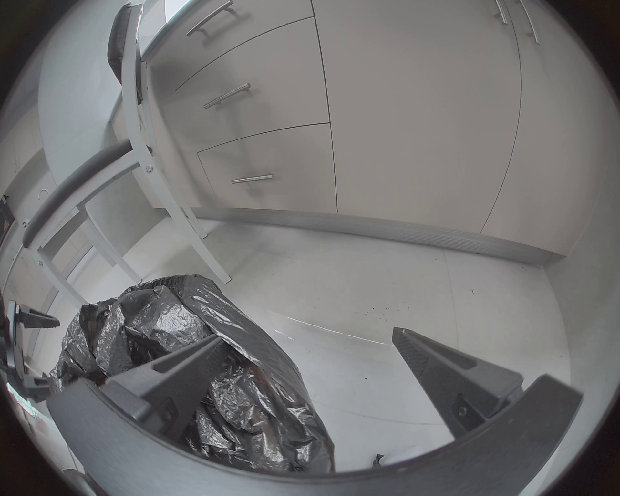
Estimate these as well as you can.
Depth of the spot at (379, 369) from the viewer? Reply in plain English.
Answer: It's about 257 mm away.
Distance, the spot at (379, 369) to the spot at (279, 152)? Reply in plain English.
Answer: It's about 519 mm.
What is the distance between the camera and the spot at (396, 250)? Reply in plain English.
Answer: The spot at (396, 250) sits about 465 mm away.
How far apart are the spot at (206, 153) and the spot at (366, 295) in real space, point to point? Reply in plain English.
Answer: ~626 mm
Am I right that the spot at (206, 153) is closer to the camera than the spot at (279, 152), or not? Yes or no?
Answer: no
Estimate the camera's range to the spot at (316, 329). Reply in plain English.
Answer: Estimated at 339 mm.
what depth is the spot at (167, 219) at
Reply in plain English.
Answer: Its depth is about 940 mm.
